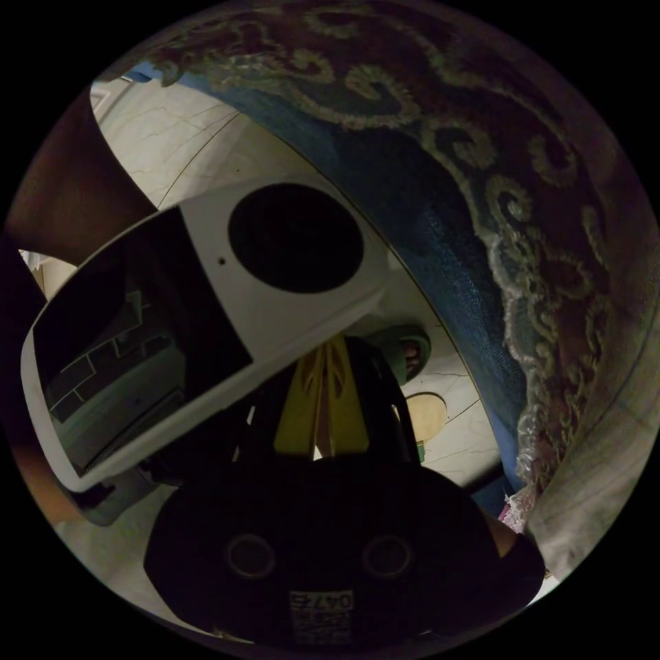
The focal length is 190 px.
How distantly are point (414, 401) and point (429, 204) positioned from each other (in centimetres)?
96.3

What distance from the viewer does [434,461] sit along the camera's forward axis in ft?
3.462

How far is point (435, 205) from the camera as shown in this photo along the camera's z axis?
0.219 metres

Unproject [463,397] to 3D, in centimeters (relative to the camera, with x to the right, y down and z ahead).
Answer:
(76.4, 35.6, 95.2)

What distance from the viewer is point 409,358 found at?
0.877 m

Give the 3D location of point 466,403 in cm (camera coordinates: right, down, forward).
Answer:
(79.7, 39.7, 95.9)

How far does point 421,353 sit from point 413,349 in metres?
0.049

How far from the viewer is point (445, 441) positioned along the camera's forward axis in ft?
3.344

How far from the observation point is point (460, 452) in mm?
1035

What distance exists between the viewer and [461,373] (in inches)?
36.28

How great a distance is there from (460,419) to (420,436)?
280 millimetres

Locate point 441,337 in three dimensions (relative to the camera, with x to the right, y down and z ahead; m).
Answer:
(0.534, 0.003, 0.876)

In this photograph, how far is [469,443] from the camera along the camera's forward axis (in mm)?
1017

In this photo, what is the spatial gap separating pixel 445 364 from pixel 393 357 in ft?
1.113

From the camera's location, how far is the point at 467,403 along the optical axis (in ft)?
3.145

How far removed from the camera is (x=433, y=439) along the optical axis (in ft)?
3.346
